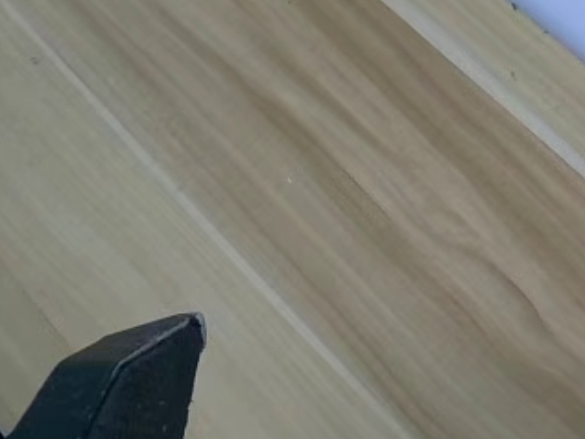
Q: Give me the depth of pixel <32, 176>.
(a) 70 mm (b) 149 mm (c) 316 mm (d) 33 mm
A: c
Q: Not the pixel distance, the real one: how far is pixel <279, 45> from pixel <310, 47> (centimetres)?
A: 1.5 cm
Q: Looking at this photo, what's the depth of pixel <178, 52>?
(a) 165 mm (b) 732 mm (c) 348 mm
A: c
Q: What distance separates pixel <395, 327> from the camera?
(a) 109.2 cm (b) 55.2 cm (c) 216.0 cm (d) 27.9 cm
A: d
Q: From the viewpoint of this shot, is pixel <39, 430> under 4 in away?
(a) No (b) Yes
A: b
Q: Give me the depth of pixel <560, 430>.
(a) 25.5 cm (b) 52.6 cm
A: a
